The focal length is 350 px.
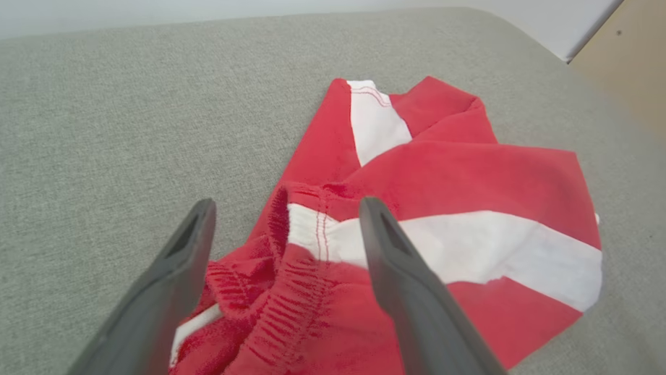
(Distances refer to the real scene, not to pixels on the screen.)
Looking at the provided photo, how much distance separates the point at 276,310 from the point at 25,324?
0.116m

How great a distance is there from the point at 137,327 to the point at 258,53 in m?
0.292

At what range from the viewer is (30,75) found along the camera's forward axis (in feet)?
0.731

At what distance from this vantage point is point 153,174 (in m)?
0.197

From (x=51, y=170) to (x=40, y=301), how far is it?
3.08 inches

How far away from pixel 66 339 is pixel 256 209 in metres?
0.113

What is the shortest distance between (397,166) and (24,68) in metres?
0.272

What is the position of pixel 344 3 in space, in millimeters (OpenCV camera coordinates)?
(19, -312, 608)

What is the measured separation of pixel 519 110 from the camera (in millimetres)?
376

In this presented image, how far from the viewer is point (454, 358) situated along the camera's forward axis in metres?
0.065

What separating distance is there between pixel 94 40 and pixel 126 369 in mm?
313

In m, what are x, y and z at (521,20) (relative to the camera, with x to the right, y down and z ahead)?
(0.448, -0.399, 0.901)

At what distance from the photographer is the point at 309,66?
0.320 m

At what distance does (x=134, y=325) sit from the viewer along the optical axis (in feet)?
0.206

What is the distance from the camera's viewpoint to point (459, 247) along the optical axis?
0.181 metres

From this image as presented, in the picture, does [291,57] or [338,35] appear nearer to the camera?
[291,57]

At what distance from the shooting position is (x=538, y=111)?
0.390 meters

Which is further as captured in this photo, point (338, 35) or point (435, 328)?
point (338, 35)

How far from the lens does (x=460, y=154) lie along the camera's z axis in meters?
0.203

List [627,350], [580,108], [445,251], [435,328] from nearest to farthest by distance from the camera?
1. [435,328]
2. [445,251]
3. [627,350]
4. [580,108]

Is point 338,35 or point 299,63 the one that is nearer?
point 299,63

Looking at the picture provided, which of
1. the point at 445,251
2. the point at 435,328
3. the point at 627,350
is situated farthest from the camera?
the point at 627,350

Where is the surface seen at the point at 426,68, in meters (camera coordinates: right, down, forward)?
(0.094, -0.121, 0.376)
